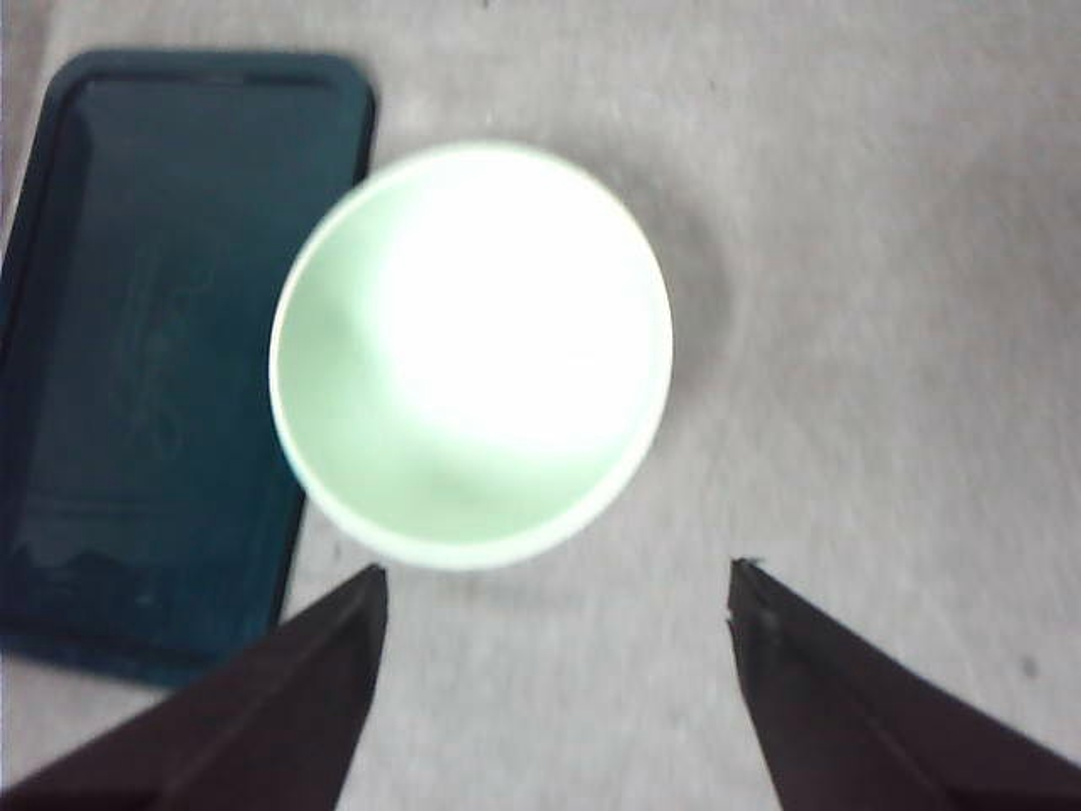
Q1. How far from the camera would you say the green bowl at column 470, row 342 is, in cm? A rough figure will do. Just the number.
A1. 31

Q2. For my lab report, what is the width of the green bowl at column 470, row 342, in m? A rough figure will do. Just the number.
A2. 0.14

